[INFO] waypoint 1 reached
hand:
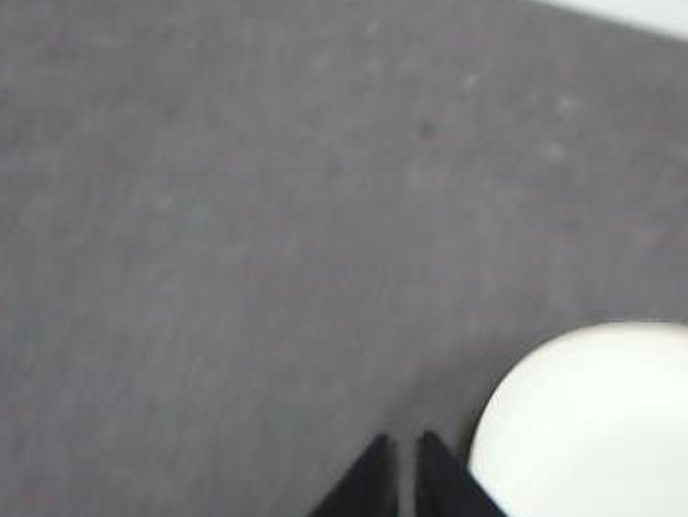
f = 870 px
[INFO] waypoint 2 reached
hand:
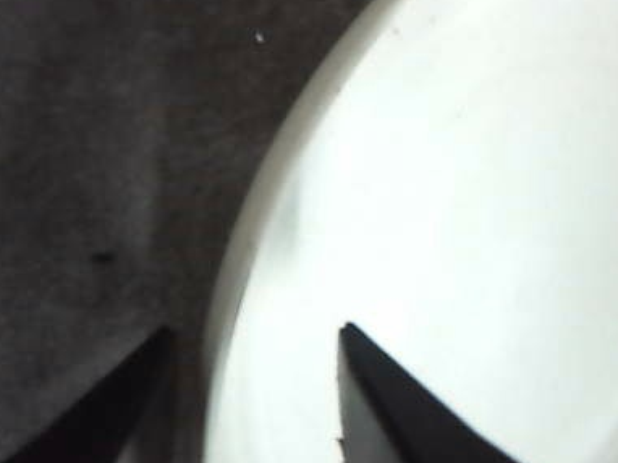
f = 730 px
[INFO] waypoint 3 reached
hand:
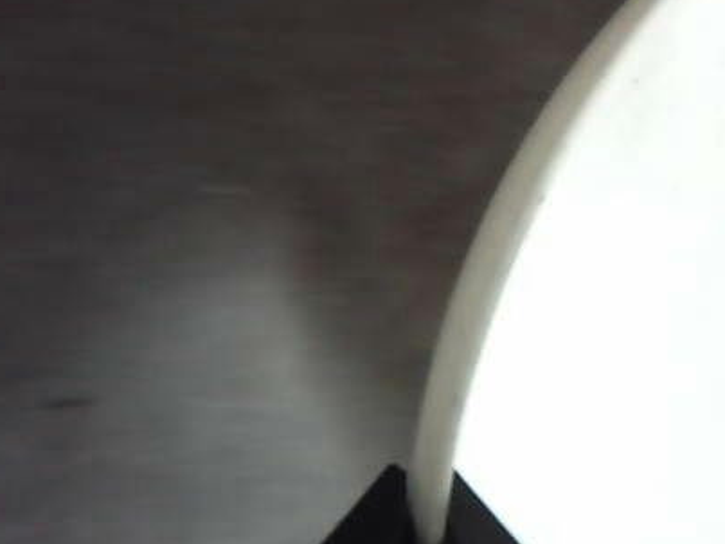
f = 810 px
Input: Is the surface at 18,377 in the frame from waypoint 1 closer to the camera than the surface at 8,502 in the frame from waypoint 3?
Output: no
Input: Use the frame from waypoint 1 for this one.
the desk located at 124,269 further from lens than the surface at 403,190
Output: no
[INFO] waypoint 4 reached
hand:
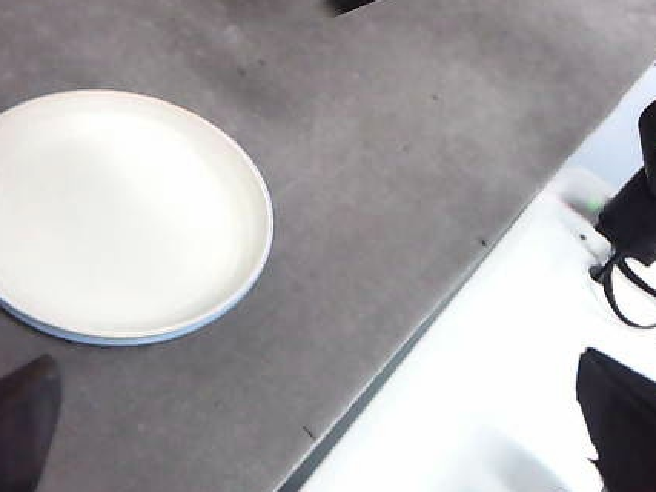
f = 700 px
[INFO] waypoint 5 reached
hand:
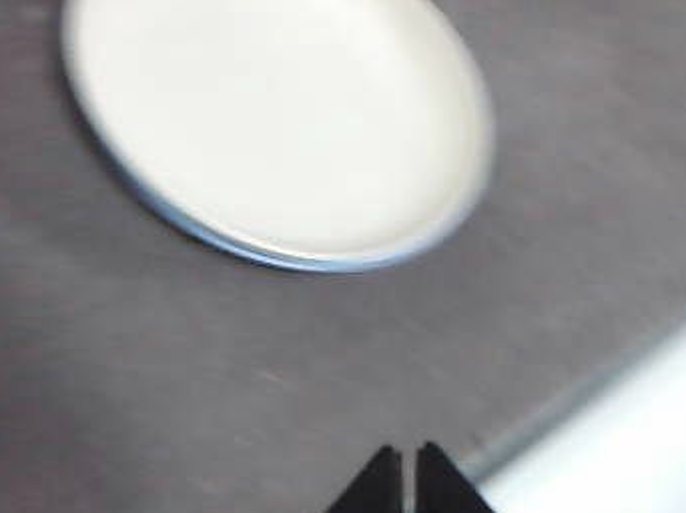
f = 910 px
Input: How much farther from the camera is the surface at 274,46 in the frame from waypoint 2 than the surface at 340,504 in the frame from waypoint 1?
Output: 1.5 inches
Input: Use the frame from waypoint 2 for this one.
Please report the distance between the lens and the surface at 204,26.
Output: 5.1 inches
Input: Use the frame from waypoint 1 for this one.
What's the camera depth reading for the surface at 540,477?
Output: 11.5 inches
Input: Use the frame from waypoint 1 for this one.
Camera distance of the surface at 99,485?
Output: 10.1 inches
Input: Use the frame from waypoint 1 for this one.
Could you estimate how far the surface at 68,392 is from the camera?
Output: 11.1 inches
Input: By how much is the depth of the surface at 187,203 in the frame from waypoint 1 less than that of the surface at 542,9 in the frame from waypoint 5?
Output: 7.1 inches
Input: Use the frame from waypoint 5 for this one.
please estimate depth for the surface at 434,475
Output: 4.3 inches
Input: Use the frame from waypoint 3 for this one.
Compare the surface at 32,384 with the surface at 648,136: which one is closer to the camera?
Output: the surface at 648,136
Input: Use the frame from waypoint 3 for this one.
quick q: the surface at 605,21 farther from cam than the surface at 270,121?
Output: yes
